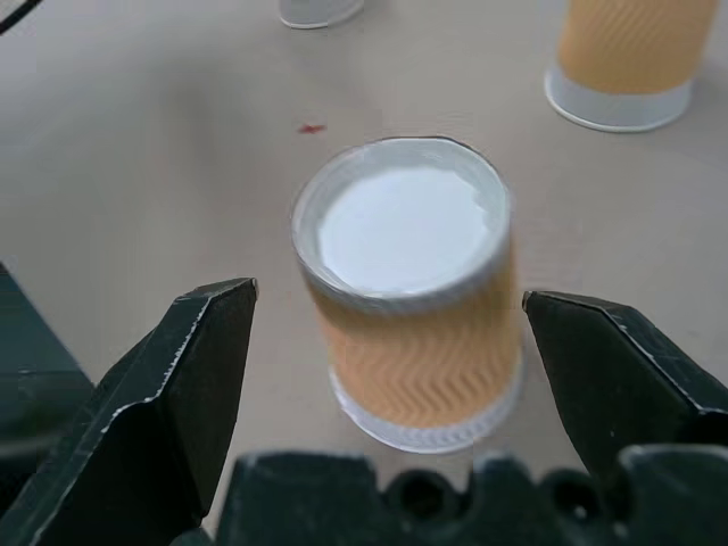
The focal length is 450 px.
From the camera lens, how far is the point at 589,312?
0.078 metres

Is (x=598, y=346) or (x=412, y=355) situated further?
(x=412, y=355)

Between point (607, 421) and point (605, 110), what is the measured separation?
20.9 centimetres

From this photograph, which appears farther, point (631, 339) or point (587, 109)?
point (587, 109)

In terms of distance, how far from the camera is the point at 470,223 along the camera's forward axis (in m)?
0.110

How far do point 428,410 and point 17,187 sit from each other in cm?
31.4

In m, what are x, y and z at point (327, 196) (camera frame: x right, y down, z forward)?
(-0.008, -0.021, 0.123)

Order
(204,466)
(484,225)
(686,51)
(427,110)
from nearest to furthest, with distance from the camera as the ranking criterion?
(204,466) → (484,225) → (686,51) → (427,110)

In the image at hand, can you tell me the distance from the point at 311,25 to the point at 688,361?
352 mm

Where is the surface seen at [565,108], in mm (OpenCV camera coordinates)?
(117, -92, 250)

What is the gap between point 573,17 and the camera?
0.720ft

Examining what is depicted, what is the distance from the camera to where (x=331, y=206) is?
0.121 metres

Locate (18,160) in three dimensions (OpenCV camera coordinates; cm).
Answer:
(-24.2, -8.0, 31.8)

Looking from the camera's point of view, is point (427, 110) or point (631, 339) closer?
point (631, 339)

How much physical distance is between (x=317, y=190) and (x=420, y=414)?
0.256 ft

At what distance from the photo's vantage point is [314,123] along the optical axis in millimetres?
285

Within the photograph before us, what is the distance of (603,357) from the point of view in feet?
0.243

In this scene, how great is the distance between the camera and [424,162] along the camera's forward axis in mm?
124

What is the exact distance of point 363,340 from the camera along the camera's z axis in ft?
0.391

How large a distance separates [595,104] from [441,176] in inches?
6.33

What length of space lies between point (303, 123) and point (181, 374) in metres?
0.250

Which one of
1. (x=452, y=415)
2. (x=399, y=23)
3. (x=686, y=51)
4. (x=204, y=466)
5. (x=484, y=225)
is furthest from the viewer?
(x=399, y=23)

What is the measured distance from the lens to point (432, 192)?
118 mm
